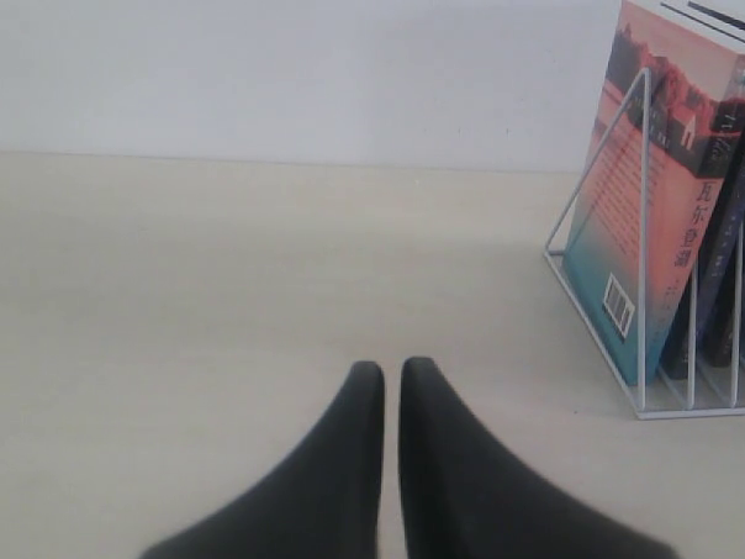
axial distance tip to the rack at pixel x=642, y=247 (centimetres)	26.6
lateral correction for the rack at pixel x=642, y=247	right
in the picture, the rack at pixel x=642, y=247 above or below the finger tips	above
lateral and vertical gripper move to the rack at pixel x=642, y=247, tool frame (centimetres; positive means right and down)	[15.6, 5.1]
